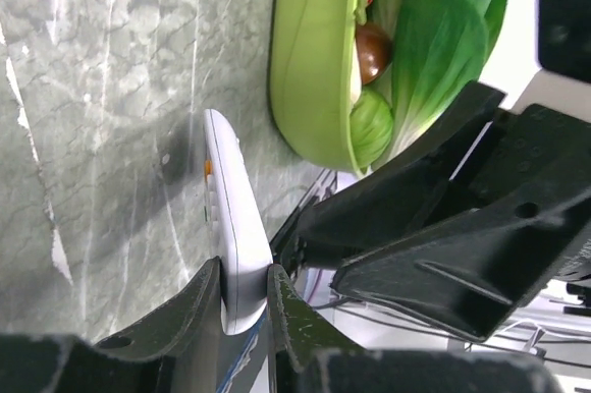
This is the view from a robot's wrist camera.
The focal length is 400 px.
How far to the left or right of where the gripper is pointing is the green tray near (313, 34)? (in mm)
45 right
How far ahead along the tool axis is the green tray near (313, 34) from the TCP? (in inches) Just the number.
10.4
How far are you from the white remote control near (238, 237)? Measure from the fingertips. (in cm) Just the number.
1.6
